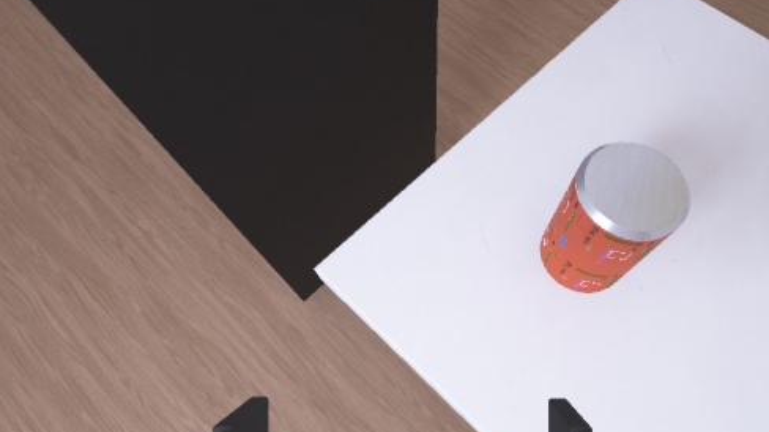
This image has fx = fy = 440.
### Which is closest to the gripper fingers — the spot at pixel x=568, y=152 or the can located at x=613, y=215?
the can located at x=613, y=215

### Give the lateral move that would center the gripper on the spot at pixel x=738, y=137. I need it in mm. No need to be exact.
right 306 mm

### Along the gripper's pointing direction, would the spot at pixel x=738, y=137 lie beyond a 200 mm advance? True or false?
true

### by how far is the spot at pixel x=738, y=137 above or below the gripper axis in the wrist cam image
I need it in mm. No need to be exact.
up 175 mm

